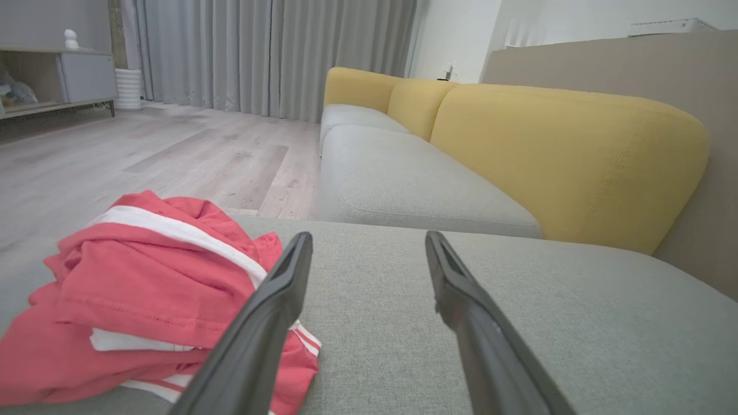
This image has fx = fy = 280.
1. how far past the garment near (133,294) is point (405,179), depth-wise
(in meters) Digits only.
0.588
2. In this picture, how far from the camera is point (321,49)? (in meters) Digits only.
3.167
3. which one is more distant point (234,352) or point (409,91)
point (409,91)
